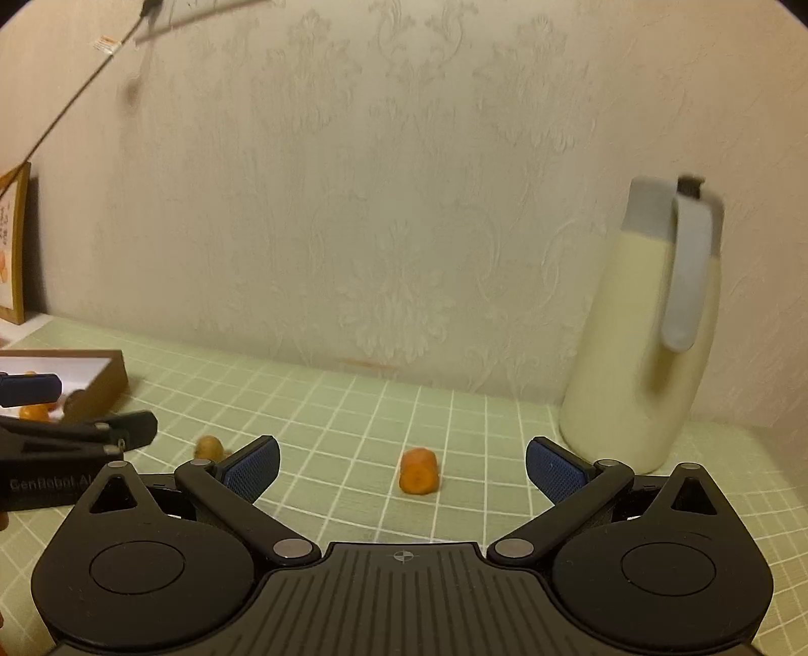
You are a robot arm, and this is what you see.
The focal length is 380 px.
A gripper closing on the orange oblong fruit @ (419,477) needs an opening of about 3cm.
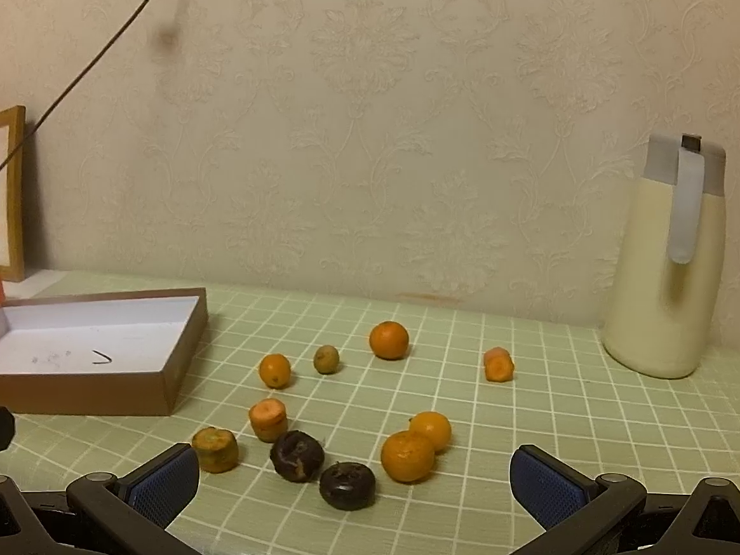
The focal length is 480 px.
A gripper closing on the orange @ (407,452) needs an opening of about 4cm.
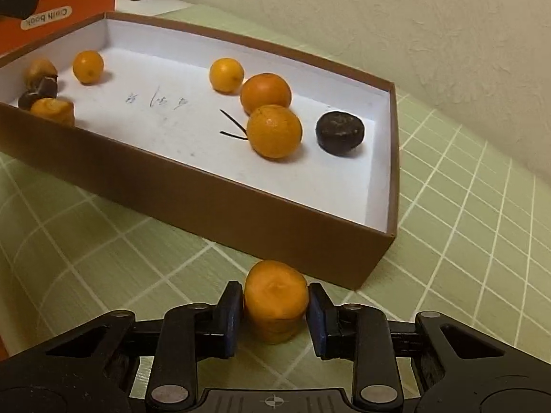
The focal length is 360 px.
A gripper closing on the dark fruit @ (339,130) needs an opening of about 4cm.
